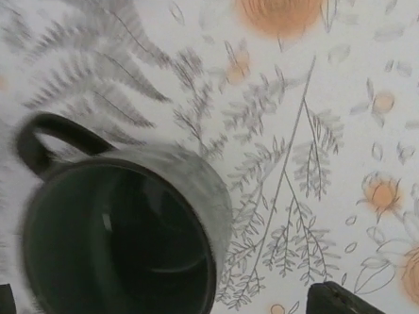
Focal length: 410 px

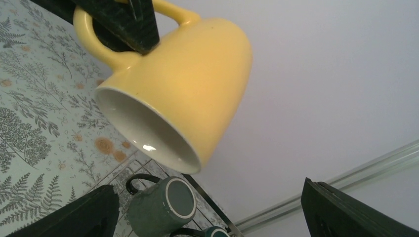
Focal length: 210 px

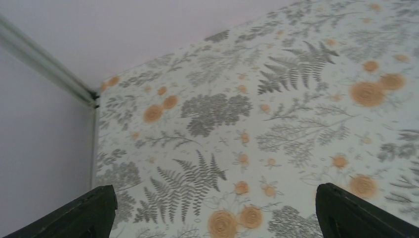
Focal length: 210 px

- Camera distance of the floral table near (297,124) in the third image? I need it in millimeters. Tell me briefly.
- Depth: 329 millimetres.
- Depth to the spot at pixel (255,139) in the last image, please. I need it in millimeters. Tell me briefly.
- Roughly 336 millimetres from the viewpoint.
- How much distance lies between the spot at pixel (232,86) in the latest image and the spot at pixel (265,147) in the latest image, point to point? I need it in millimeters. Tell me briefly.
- 135 millimetres
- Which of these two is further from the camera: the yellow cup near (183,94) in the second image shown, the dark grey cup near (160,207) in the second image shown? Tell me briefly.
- The more distant is the dark grey cup.
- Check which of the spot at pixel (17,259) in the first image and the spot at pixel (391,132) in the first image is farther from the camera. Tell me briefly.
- I think the spot at pixel (17,259) in the first image.
